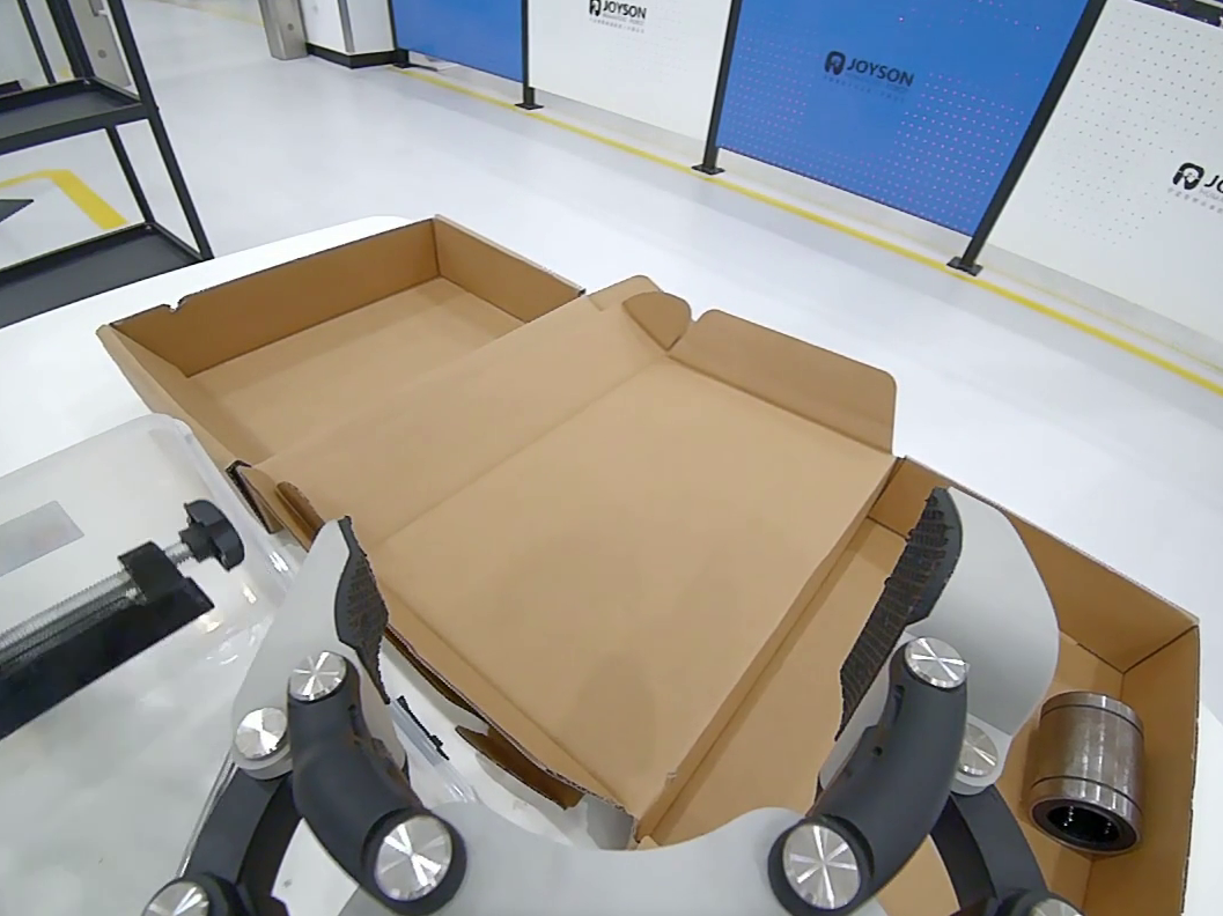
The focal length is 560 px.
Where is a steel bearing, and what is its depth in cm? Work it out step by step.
Position in the image: (1089, 773)
Opposite edges: (1079, 851), (1091, 693)
Apparent size = sqrt((1091 - 1079)^2 + (851 - 693)^2) = 158 px
True size: about 8.3 cm
Depth = focal length * true size / apparent size = 560 * 8.3 / 158 = 29.4 cm
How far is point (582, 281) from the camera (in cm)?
201.7
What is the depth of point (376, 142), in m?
2.790
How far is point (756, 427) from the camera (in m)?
0.412
